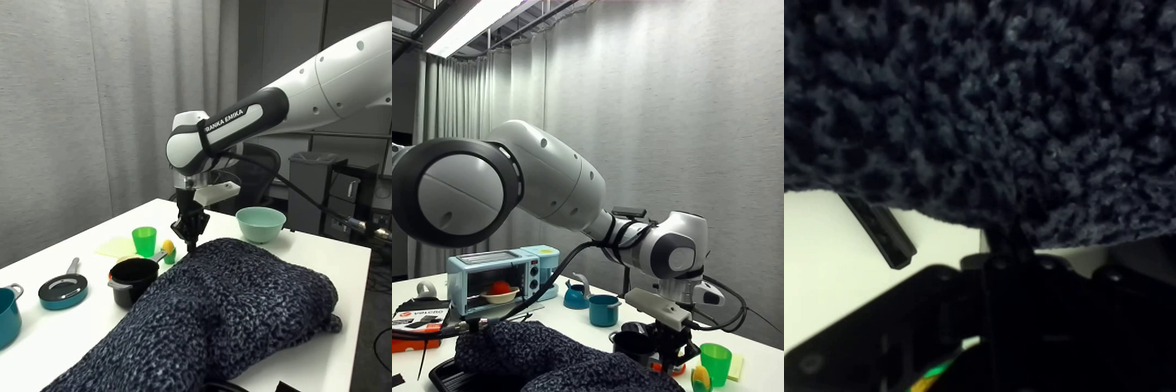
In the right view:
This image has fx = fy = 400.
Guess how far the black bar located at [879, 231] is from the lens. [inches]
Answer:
9.5 inches
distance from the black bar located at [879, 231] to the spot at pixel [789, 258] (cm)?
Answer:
6.8 centimeters
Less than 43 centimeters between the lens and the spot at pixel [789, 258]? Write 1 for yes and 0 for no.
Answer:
1
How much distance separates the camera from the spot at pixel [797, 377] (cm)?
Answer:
7.8 centimeters
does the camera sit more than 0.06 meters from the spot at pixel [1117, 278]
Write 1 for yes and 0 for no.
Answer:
1
